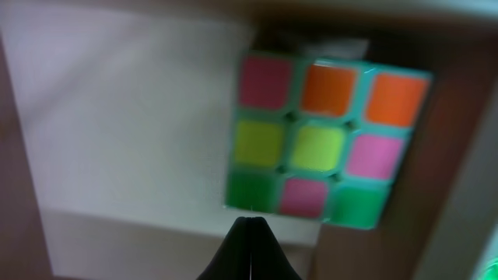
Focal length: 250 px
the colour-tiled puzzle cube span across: 5.4 cm
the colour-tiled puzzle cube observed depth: 7.5 cm
